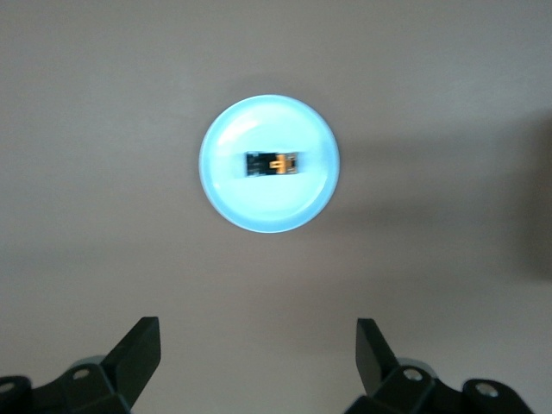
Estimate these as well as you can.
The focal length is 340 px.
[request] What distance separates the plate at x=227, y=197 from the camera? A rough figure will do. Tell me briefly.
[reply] Maybe 47cm.
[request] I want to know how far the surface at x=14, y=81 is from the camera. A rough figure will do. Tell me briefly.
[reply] Roughly 45cm from the viewpoint.
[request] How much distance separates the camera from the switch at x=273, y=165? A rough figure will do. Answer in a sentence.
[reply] Its depth is about 43cm.
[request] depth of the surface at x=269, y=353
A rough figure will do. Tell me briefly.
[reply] 54cm, roughly.
